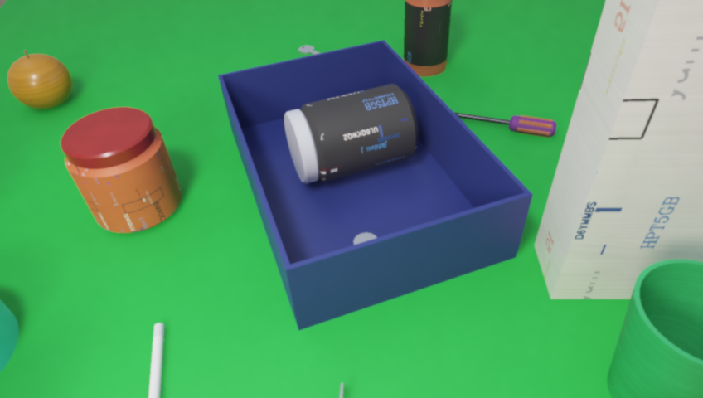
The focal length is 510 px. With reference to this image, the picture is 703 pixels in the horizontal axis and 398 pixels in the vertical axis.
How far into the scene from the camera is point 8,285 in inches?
17.74

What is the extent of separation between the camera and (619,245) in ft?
1.200

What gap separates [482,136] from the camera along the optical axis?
1.902ft

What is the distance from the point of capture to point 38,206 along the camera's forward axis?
1.732 ft

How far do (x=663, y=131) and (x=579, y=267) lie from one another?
0.413ft

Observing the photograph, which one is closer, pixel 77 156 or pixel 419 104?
pixel 77 156

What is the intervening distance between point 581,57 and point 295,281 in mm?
558

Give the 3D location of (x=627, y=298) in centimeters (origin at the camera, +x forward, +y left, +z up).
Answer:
(40.9, -22.3, -8.1)

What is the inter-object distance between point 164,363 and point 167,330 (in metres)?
0.030

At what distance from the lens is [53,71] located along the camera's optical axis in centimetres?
63.7

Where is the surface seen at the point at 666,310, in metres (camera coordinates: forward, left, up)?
(0.337, -0.210, -0.074)

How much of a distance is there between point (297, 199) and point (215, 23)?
1.573 feet

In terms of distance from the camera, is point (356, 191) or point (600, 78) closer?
point (600, 78)

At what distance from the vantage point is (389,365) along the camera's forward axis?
37.6 cm

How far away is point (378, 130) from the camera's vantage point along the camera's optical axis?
19.15 inches

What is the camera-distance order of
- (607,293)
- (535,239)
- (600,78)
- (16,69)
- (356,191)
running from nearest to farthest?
(600,78), (607,293), (535,239), (356,191), (16,69)

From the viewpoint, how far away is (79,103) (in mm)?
678

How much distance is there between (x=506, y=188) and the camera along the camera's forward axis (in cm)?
42.4

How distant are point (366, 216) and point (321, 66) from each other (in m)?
0.209

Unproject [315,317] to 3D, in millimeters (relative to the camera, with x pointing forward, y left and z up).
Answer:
(398, 28, -93)

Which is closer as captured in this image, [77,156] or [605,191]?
[605,191]

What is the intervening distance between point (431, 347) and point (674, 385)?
157mm

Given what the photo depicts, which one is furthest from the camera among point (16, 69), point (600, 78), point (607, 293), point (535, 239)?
point (16, 69)
